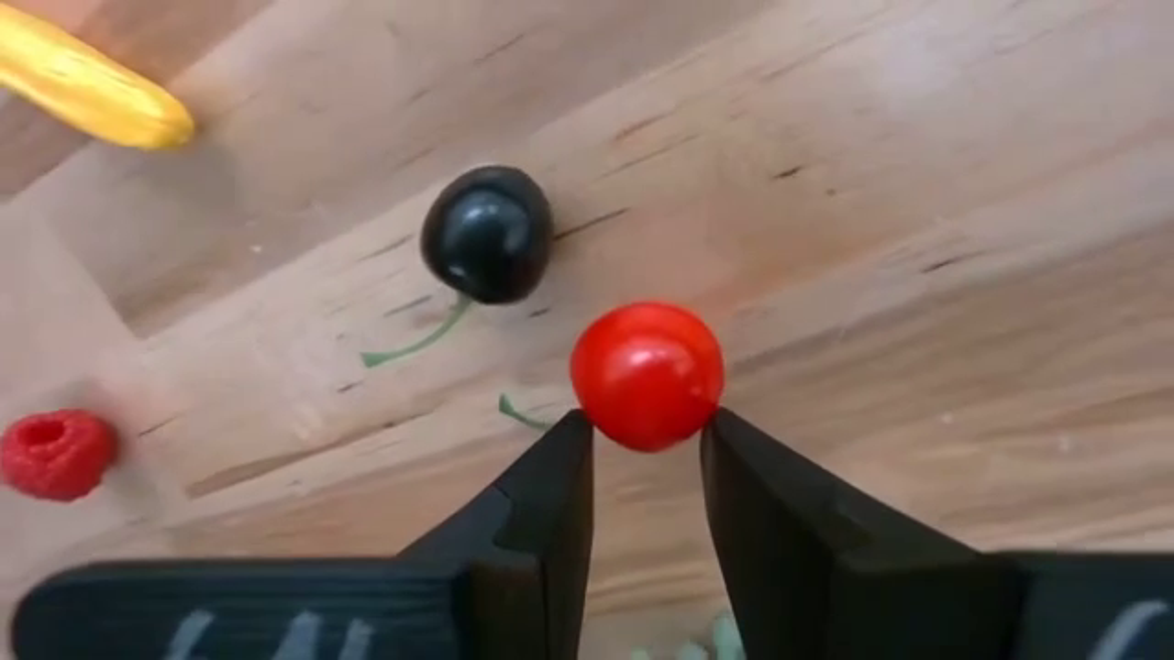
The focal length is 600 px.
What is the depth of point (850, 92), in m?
0.100
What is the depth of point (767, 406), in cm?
12.5
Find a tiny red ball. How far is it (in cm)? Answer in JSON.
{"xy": [646, 374], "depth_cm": 9.7}
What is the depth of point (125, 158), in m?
0.134
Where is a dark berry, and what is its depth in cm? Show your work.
Pixel: (487, 233)
Edges: (460, 293), (522, 170)
Size in pixels = sqrt((522 - 460)^2 + (293 - 170)^2) = 138 px
True size ≈ 2.5 cm
Depth = focal length * true size / size in pixels = 600 * 2.5 / 138 = 10.9 cm
